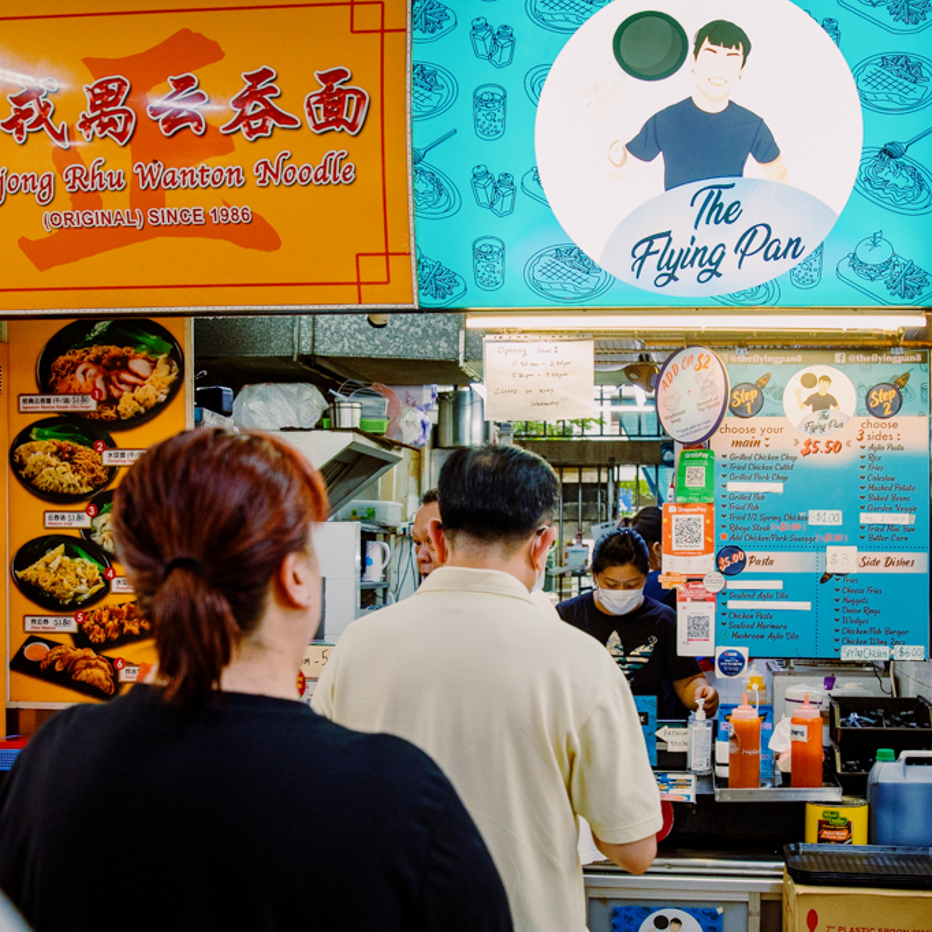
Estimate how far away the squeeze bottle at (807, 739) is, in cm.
384.2
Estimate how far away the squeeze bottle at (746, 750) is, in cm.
384.2
